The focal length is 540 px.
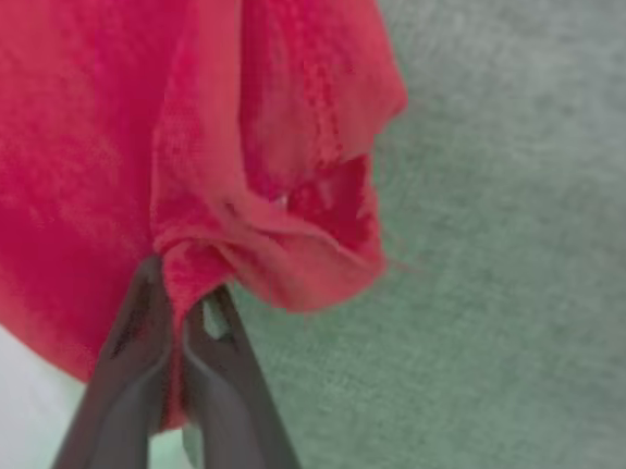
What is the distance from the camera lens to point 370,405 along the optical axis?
0.131 metres

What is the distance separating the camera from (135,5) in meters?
0.090

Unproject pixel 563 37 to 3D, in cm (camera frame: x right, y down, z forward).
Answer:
(4.5, -3.7, 11.2)

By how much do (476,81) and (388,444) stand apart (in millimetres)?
80

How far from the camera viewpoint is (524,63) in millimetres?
113

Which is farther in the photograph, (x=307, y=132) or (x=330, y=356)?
(x=330, y=356)

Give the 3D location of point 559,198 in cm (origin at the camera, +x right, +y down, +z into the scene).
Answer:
(4.6, -0.8, 12.0)

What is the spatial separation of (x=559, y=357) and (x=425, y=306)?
2.8 cm

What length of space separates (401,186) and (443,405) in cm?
4.9

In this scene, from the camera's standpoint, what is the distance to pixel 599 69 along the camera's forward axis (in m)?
0.114

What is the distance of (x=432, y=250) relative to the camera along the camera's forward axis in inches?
4.79

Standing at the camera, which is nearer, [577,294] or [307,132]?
[307,132]

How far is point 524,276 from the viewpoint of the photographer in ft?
0.407

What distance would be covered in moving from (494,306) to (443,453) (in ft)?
0.117

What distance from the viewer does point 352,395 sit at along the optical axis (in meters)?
0.131

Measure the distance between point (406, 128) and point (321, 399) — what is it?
62mm

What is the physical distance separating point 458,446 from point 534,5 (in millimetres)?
92

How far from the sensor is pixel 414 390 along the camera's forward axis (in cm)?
13.0

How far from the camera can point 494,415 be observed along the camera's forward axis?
0.133 meters

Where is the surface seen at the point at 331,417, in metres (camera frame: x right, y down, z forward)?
(0.003, 0.041, 0.132)
